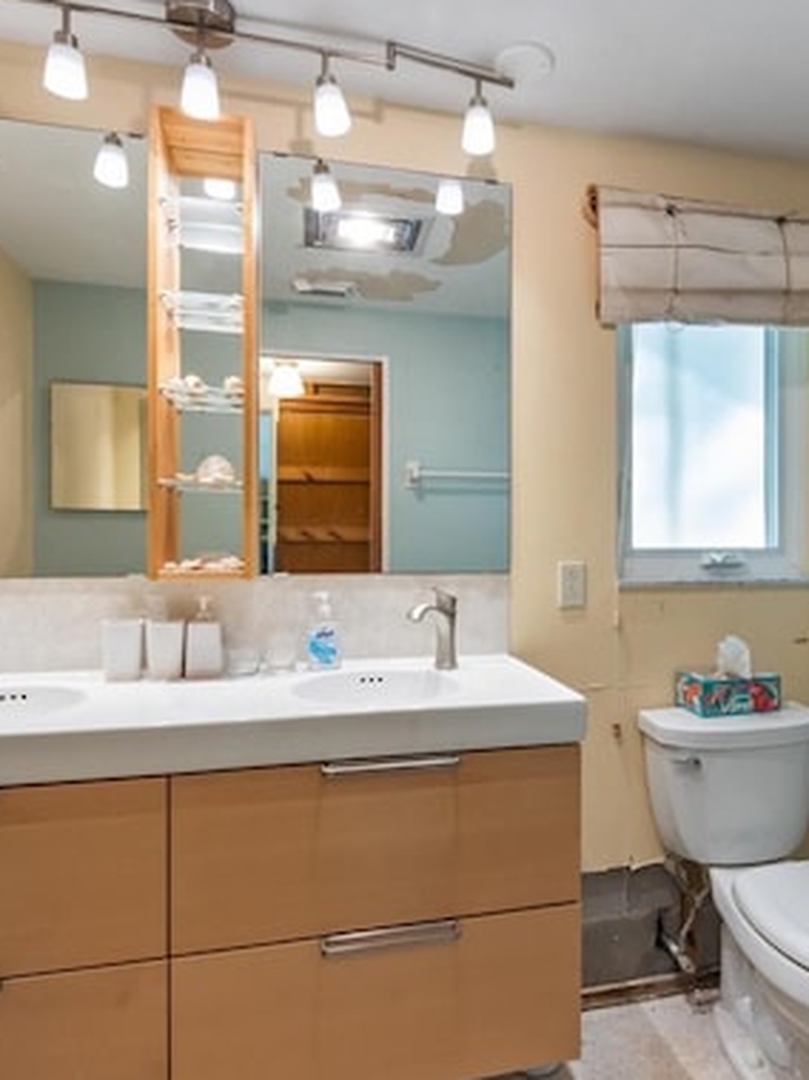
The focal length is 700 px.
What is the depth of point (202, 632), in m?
1.435
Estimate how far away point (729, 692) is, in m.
1.686
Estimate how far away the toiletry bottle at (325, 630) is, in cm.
152.5
